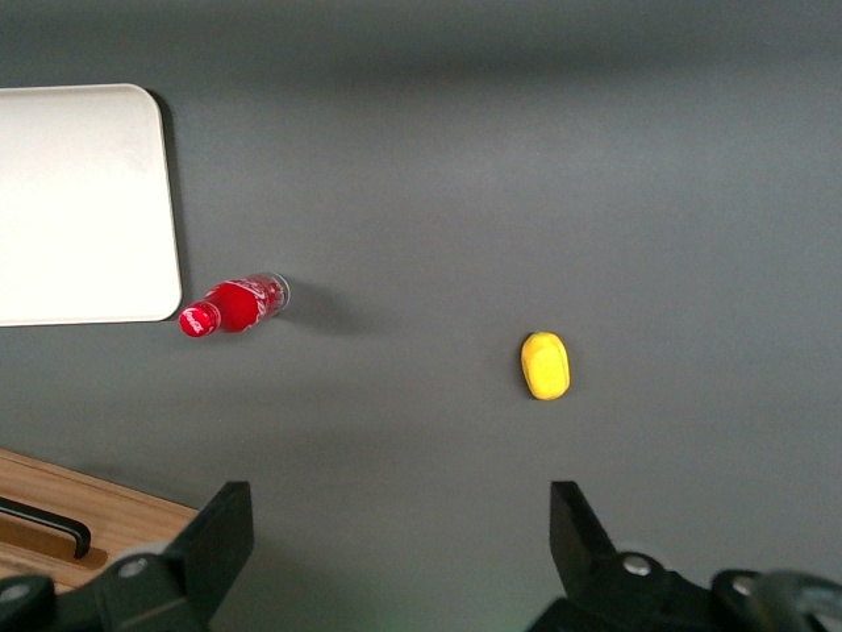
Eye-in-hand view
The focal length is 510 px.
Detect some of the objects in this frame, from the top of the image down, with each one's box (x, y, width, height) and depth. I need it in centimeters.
- white tray: [0, 84, 182, 243], 59.3 cm
- red soda bottle: [179, 273, 110, 64], 46.3 cm
- yellow oval object: [521, 332, 49, 68], 56.8 cm

